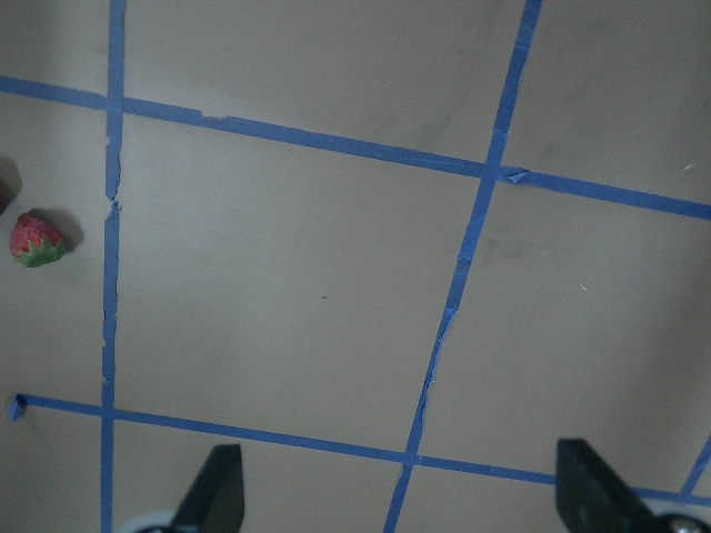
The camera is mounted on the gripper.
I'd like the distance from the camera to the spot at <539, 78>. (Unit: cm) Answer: The camera is separated from the spot at <539, 78> by 31.7 cm.
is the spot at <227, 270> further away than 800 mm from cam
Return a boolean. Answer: false
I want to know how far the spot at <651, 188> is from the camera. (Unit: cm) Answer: The camera sees the spot at <651, 188> at a depth of 34.0 cm.
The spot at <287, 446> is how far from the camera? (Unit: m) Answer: In this image, the depth of the spot at <287, 446> is roughly 0.414 m.
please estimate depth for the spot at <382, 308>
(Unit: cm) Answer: The spot at <382, 308> lies at roughly 37.1 cm from the camera.
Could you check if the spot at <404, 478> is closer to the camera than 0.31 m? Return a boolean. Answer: false
